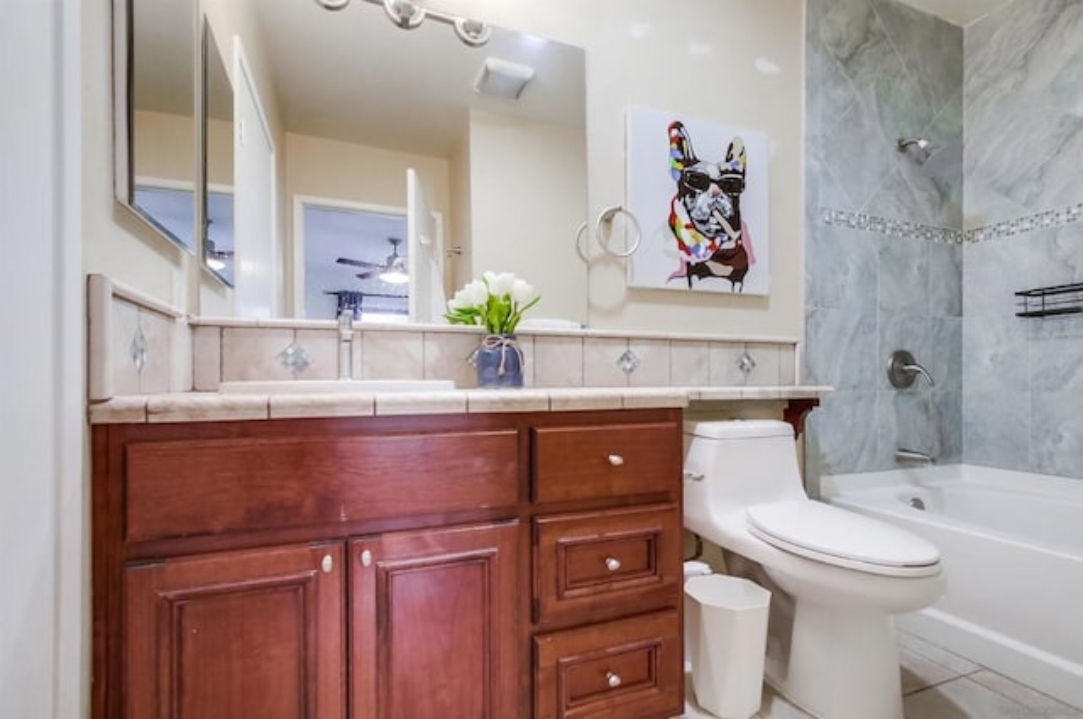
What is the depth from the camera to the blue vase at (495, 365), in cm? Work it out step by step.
Edge pixels: (498, 335), (498, 388)
True size across the line of sight ≈ 15.6 cm
Size in the image = 388 - 335 = 53 px
Focal length ≈ 500 px
Distance from the camera = focal length · true size / size in the image = 500 · 15.6 / 53 = 147.2 cm
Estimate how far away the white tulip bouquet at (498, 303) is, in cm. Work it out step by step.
Edge pixels: (448, 302), (538, 301)
True size across the line of sight ≈ 28.1 cm
Size in the image = √((538 - 448)² + (302 - 301)²) = 90 px
Distance from the camera = focal length · true size / size in the image = 500 · 28.1 / 90 = 156.1 cm
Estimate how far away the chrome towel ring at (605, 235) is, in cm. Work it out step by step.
Edge pixels: (618, 205), (617, 258)
True size across the line of sight ≈ 19.3 cm
Size in the image = √((618 - 617)² + (258 - 205)²) = 53 px
Distance from the camera = focal length · true size / size in the image = 500 · 19.3 / 53 = 182.1 cm
